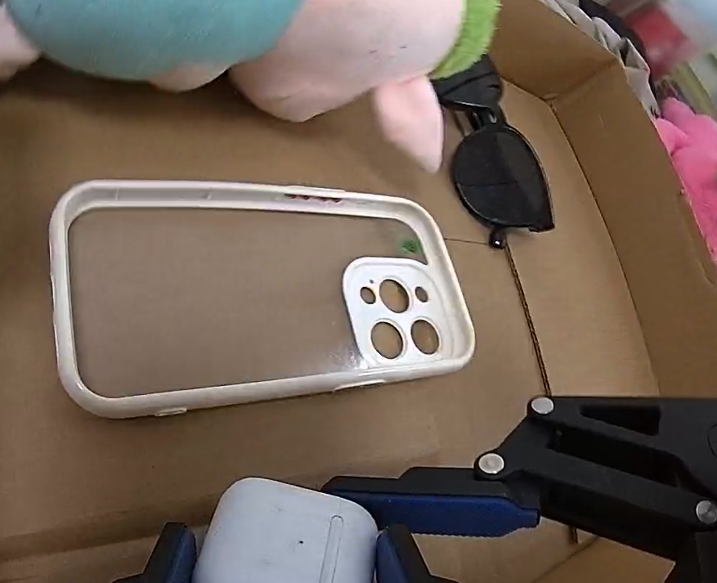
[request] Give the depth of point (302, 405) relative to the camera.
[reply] 18.2 cm
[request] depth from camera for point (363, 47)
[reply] 19.5 cm
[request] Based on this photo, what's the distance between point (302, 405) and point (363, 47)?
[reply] 14.9 cm
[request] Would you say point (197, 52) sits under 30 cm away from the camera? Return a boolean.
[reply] true
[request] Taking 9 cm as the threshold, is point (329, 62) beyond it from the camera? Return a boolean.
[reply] true
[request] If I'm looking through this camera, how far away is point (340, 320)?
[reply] 20.5 cm
